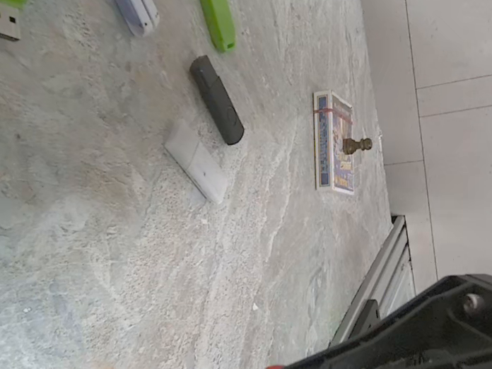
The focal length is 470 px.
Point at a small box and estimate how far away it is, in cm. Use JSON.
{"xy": [334, 166], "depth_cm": 43.0}
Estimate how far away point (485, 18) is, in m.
0.586
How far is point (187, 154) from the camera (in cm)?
26.5
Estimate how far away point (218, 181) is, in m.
0.287
